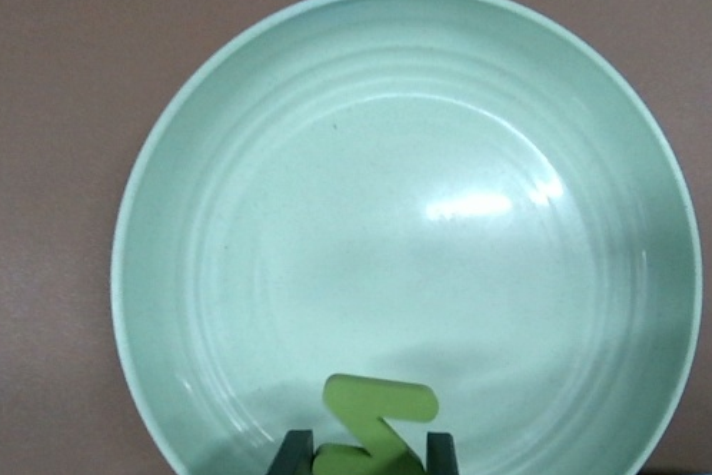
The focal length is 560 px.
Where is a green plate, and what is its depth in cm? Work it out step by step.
Location: (403, 185)
Edge pixels: (118, 225), (701, 269)
Size in pixels = √((701 − 118)² + (269 − 225)²) = 585 px
Actual size ≈ 19.5 cm
Distance = focal length × actual size / size in pixels = 560 × 19.5 / 585 = 18.7 cm
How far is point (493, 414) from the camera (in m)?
0.21
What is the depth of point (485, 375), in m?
0.21
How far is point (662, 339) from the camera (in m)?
0.20
